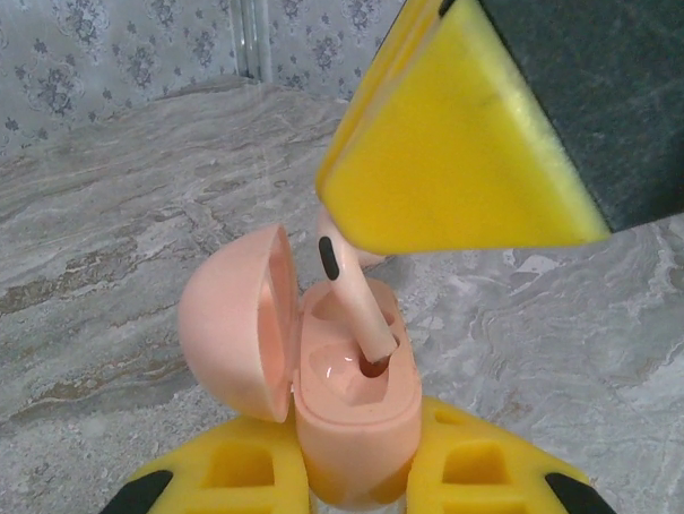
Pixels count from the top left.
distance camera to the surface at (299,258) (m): 0.331
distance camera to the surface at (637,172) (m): 0.052
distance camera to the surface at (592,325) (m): 0.288
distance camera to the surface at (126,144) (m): 0.473
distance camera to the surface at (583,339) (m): 0.278
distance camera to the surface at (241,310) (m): 0.062
